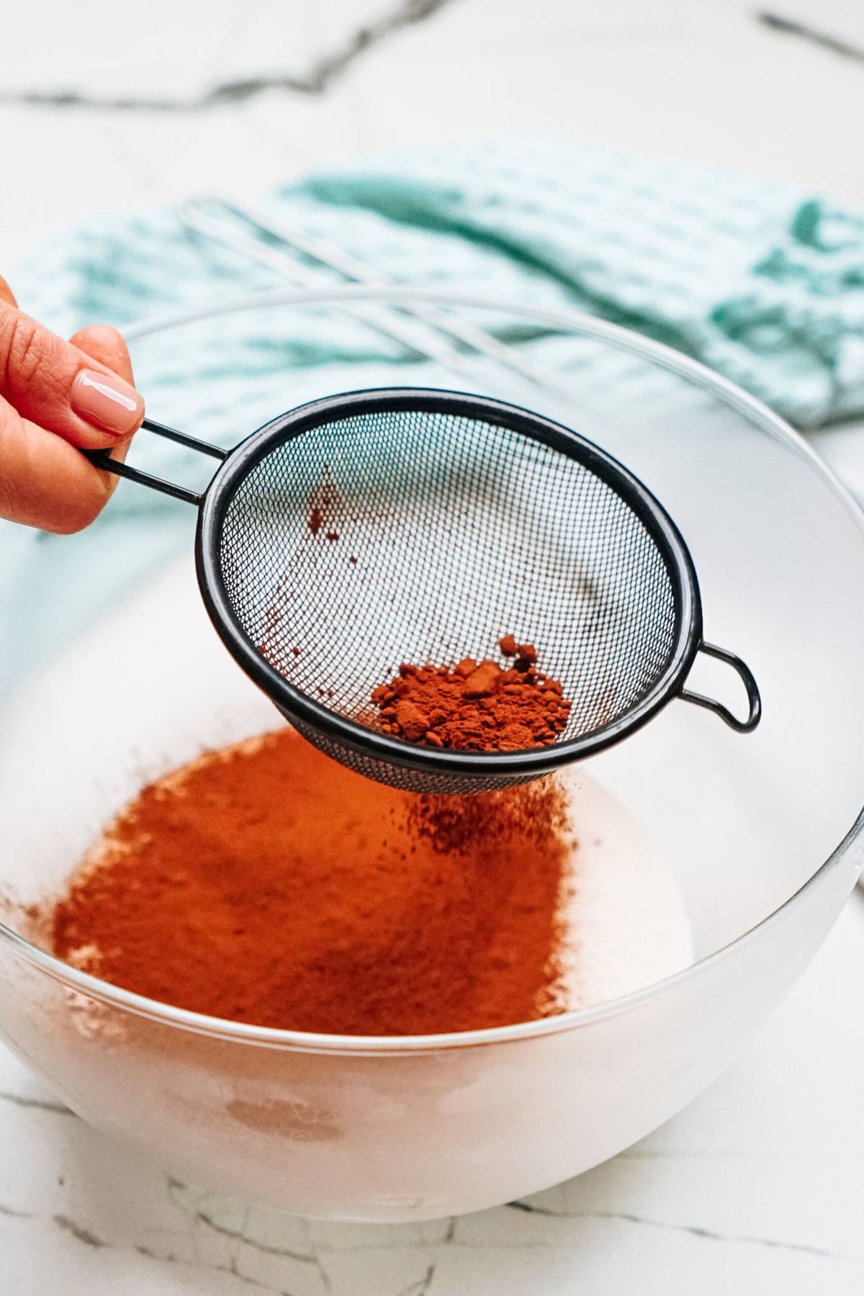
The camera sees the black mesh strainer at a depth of 42.2 cm.
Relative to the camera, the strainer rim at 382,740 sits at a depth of 35.3 cm.
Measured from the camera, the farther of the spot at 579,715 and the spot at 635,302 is the spot at 635,302.
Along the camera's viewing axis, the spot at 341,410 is 40.4 cm out.
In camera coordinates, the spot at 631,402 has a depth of 45.2 cm.
